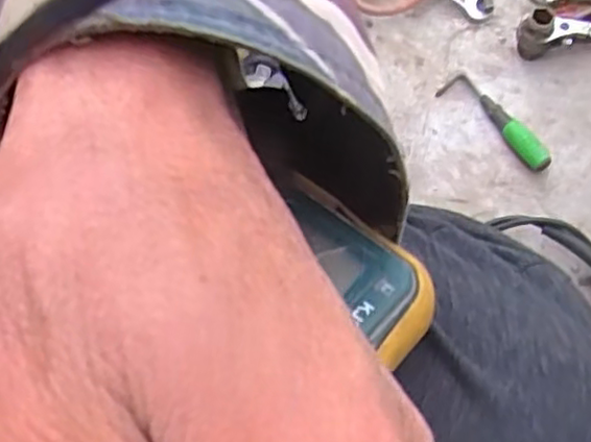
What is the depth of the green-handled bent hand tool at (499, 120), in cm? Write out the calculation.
Opposite edges: (446, 81), (550, 163)
True size across the line of sight: about 13.3 cm
Size in pixels = sqrt((550 - 446)^2 + (163 - 81)^2) = 132 px
Focal length: about 710 px
Distance = focal length * true size / size in pixels = 710 * 13.3 / 132 = 71.5 cm
